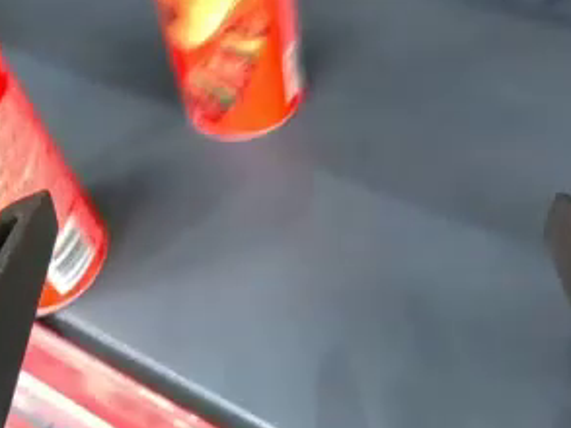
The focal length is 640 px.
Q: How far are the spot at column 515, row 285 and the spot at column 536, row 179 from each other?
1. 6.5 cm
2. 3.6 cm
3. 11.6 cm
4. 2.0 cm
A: 1
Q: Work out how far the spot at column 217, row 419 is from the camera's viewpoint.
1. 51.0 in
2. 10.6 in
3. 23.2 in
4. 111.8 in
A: 2
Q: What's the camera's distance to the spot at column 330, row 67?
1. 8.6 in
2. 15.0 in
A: 2
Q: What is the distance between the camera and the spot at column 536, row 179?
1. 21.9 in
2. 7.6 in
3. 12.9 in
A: 3
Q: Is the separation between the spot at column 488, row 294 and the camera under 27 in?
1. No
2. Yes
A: 2
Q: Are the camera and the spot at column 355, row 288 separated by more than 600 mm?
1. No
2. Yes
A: 1
